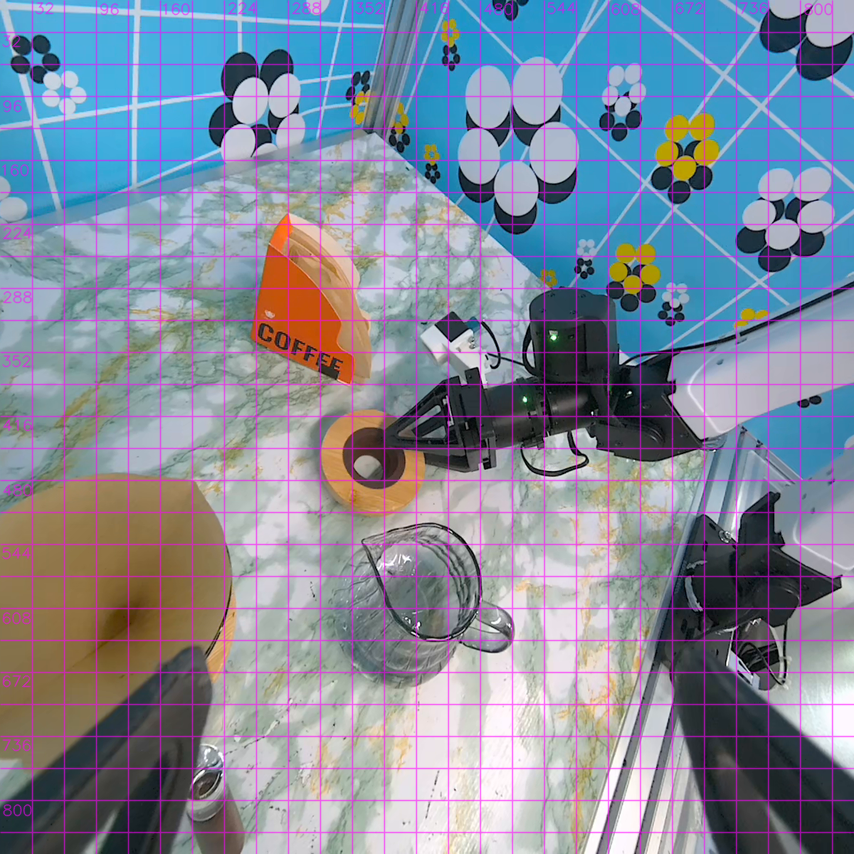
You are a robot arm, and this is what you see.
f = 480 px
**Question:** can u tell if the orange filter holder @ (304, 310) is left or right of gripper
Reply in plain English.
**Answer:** The orange filter holder @ (304, 310)? left.

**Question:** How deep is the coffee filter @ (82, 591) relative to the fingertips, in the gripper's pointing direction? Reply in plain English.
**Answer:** 97 millimeters along the approach axis.

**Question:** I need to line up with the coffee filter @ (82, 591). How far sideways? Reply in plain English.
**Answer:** It's 161 millimeters to the left.

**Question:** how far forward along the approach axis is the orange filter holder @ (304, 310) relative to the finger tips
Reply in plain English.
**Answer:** 375 millimeters along the approach axis.

